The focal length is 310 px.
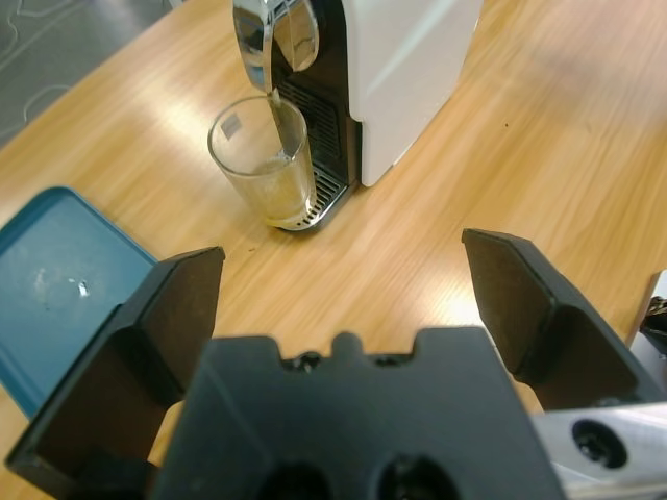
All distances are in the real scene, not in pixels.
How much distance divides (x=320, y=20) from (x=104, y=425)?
0.651 feet

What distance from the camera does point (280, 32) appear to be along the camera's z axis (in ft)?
0.556

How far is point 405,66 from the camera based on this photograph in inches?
9.04

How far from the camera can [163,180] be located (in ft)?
1.140

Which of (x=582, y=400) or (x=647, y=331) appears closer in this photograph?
(x=582, y=400)

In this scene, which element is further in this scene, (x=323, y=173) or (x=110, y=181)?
(x=110, y=181)

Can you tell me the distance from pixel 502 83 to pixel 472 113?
0.062 m

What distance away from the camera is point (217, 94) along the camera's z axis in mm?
387

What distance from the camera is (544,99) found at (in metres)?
0.363

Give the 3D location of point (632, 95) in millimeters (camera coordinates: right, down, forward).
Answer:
(353, -211, 360)

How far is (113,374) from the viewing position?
0.068 metres

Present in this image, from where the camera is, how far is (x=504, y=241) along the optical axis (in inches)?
3.74

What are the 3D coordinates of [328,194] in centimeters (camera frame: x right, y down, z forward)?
(-1.1, -7.4, 30.3)

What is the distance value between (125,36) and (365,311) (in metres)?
2.200

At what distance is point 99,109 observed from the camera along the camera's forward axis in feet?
1.275

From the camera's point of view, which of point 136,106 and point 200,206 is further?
point 136,106

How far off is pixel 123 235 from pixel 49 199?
0.113 meters

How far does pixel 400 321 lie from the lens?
283 millimetres

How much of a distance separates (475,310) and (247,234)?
235 mm

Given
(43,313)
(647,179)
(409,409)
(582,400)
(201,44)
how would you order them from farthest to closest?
(201,44)
(647,179)
(43,313)
(582,400)
(409,409)

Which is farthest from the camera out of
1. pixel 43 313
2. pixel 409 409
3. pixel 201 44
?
pixel 201 44

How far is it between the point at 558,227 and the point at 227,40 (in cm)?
47.4

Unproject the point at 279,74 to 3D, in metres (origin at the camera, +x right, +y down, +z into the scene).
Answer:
(-0.038, -0.123, 0.194)
